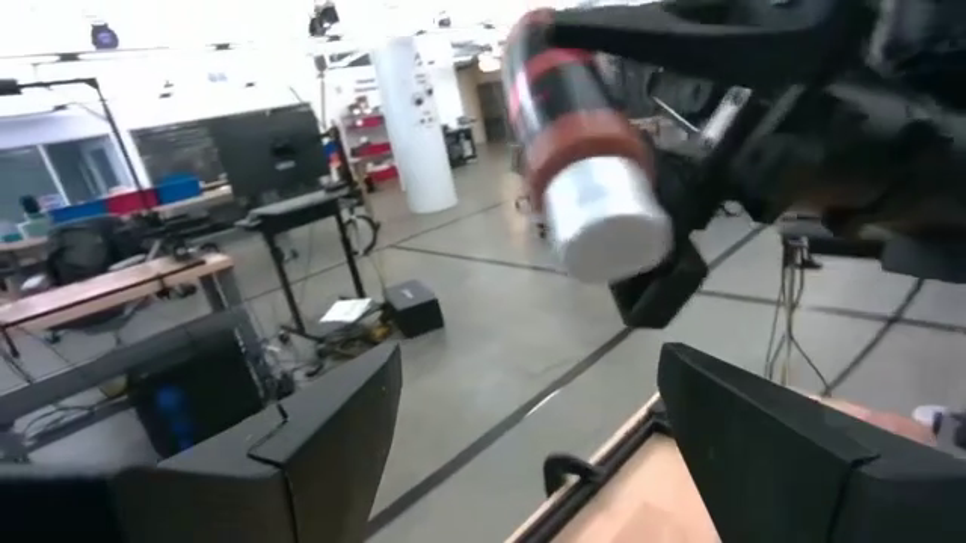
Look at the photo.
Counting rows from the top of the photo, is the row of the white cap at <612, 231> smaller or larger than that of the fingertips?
smaller
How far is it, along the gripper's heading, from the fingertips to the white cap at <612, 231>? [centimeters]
2.0 cm
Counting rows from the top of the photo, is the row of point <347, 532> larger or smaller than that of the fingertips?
larger
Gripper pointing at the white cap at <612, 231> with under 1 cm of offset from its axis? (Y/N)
N
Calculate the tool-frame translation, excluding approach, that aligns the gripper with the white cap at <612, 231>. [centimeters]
2.0 cm right and 2.5 cm up
